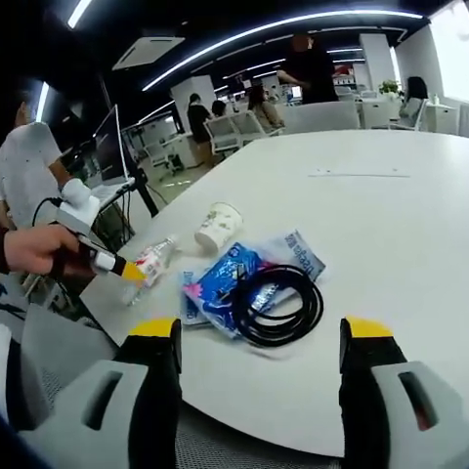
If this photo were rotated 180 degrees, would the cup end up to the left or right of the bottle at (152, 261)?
left
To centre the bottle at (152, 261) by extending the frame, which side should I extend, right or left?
left
